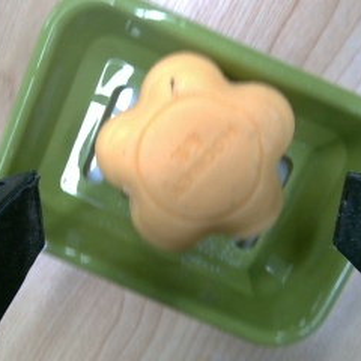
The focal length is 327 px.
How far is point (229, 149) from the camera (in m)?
0.089
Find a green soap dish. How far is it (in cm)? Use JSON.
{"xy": [62, 98], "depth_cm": 11.8}
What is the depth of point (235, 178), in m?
0.090
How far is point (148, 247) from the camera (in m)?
0.131
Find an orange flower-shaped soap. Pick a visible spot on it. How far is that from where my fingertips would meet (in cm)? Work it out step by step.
Where the fingertips would meet: pixel (184, 199), depth ≈ 11.2 cm
Orange flower-shaped soap: pixel (197, 146), depth ≈ 8.9 cm
Ahead = object depth - fingertip depth = 8.9 - 11.2 = -2.3 cm
Right of the fingertips ≈ 0.1 cm
Down from the fingertips ≈ -1.6 cm
Straight-line distance = sqrt(ahead^2 + right^2 + down^2) = sqrt((-2.3)^2 + 0.1^2 + (-1.6)^2) = 2.8 cm
